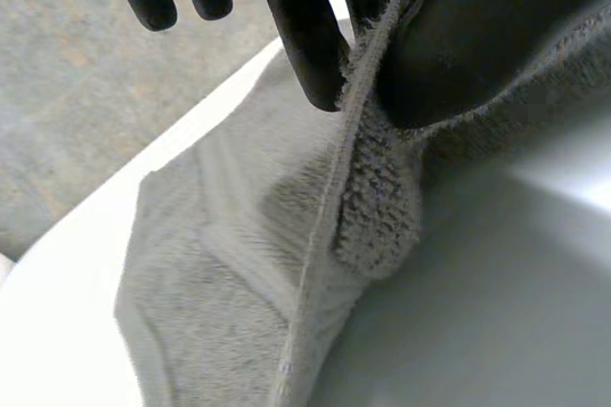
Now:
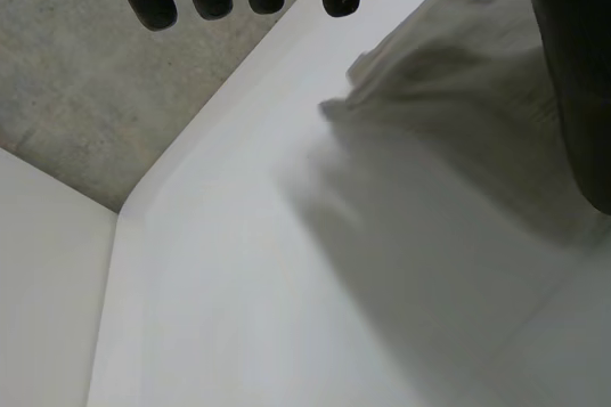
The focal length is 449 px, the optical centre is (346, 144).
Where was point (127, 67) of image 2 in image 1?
[50, 124]
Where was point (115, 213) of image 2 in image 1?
[13, 262]
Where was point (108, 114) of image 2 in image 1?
[24, 166]
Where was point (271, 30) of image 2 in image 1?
[197, 105]
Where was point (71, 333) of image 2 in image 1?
out of view
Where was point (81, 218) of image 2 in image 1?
out of view
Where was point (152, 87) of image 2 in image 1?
[72, 145]
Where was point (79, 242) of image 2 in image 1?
out of view
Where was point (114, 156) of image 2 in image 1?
[24, 206]
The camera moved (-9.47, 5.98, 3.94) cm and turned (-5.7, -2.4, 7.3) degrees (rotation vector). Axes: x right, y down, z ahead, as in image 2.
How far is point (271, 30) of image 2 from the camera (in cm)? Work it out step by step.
In image 1: (197, 105)
Lens distortion: small
With the camera's turn undone = (197, 105) rotated by (5.7, 2.4, -7.3) degrees = (209, 79)
Shift in x = 209 - 271 = -62 px
Pixels from centre = 209 - 346 = -137 px
Depth = (focal length * move right - pixels from centre * move ahead) / shift = (449 * (-9.47) - (-137) * 3.94) / (-62) = (-4252.03 - (-539.78)) / (-62) = -3712.25 / (-62) = 59.9 cm
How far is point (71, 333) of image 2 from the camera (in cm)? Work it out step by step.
In image 1: out of view, so can't triangulate
Depth: about 35.8 cm
